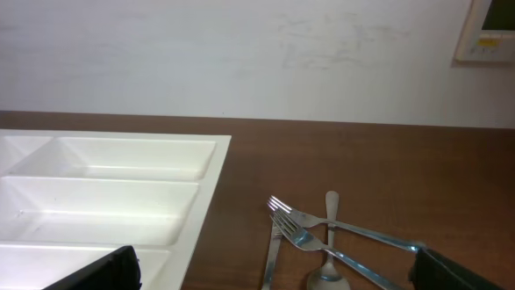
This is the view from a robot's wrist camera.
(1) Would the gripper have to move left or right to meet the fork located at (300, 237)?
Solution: Pretty sure it's right.
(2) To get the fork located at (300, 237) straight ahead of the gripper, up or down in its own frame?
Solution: The gripper should go down.
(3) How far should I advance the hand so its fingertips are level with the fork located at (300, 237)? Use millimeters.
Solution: I'd say 188 millimeters.
